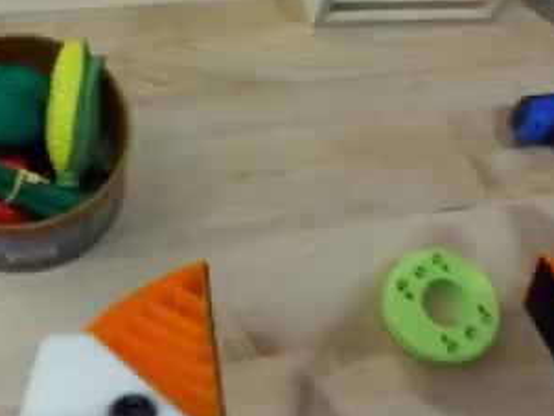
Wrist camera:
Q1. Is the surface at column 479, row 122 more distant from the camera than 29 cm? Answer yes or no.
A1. Yes

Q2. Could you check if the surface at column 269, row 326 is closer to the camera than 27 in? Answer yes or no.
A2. Yes

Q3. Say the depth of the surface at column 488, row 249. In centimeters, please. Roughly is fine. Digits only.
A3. 56

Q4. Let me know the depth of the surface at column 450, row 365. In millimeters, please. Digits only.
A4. 510

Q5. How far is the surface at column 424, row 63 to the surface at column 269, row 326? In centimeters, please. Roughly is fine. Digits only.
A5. 29

